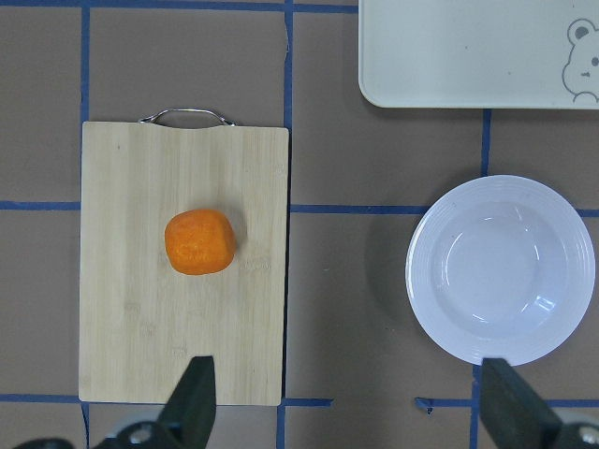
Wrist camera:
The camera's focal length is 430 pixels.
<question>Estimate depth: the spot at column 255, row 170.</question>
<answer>About 518 mm from the camera.</answer>
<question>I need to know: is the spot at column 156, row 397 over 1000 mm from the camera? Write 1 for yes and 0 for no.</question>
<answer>0</answer>
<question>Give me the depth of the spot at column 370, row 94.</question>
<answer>Maybe 518 mm.</answer>
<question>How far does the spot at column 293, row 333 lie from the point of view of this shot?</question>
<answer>The camera is 531 mm from the spot at column 293, row 333.</answer>
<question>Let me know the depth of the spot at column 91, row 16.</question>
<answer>513 mm from the camera.</answer>
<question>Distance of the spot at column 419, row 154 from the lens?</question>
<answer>526 mm.</answer>
